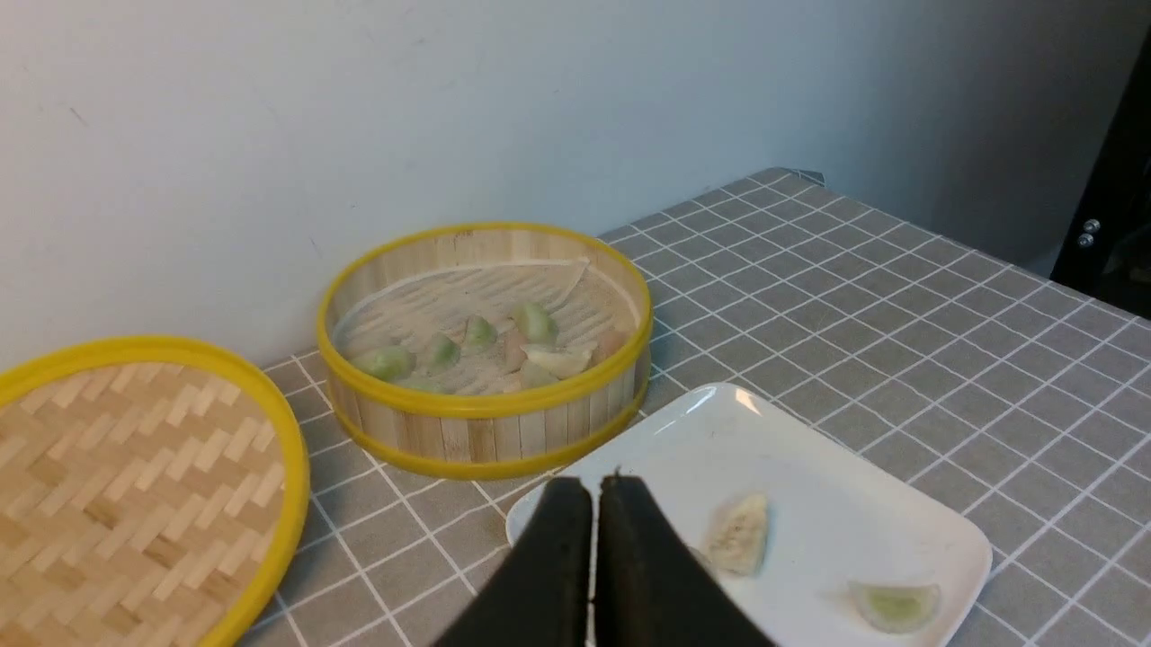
Operator: Depth reading at the basket seen at (486, 434)?
a: 222.7 cm
b: 54.2 cm
c: 26.8 cm
d: 109.9 cm
Robot: b
Operator: Quick one: is the basket seen at (486, 434) under 57 cm wide?
a: Yes
b: No
Robot: a
